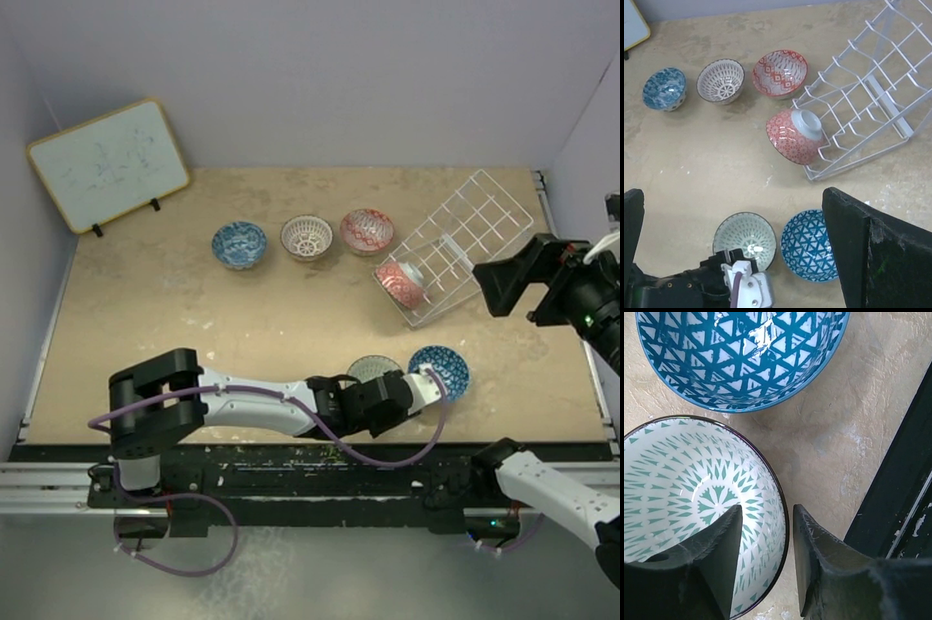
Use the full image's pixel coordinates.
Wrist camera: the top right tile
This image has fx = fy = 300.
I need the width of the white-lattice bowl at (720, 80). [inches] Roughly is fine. ~4 in
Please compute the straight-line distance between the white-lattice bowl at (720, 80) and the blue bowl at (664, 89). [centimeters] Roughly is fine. ~15 cm
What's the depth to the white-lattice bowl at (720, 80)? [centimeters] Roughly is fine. ~72 cm
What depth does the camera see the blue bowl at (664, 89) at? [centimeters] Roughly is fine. ~77 cm
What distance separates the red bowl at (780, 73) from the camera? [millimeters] ~683 mm
